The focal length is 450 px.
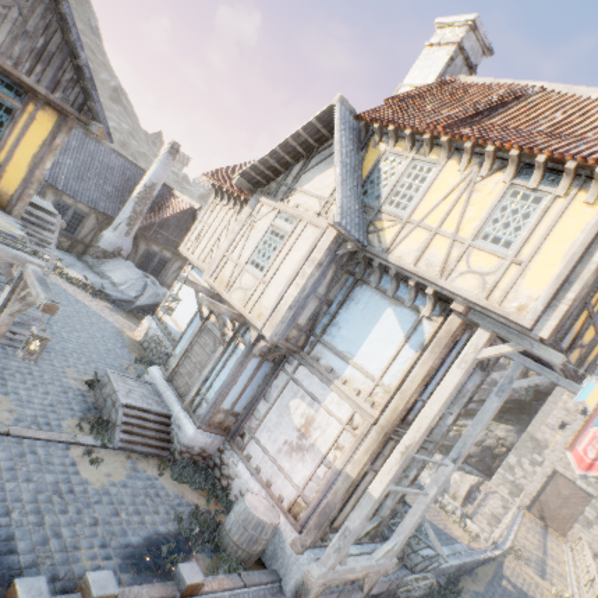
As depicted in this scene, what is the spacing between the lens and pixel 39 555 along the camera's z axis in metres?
6.42

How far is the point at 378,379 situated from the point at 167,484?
17.5 feet

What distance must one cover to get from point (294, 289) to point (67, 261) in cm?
1461

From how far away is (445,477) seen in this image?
35.4 feet

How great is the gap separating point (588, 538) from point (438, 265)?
3649cm

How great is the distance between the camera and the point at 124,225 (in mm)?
22554

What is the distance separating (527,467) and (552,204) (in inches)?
1408

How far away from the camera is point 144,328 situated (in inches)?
699

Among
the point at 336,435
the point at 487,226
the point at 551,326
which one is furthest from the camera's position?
the point at 336,435

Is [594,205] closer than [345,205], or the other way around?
[594,205]

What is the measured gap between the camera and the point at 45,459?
8296 mm

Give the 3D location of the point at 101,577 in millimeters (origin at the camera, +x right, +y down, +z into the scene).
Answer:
(-2858, 4004, 6248)

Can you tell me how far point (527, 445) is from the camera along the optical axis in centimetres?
3798

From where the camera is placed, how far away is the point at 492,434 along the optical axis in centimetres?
4037

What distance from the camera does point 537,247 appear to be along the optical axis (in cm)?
829

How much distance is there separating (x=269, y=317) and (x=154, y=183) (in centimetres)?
1510

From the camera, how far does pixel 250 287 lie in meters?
11.8

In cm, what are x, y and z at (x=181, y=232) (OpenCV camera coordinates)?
(-679, -385, 2524)

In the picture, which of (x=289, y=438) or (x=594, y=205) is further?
(x=289, y=438)

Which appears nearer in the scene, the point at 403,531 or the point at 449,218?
the point at 449,218

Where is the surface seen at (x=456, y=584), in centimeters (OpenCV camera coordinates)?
(588, 1076, 1724)

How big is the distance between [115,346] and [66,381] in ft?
14.0

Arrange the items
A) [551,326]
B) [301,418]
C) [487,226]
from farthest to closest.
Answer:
[301,418] > [487,226] > [551,326]
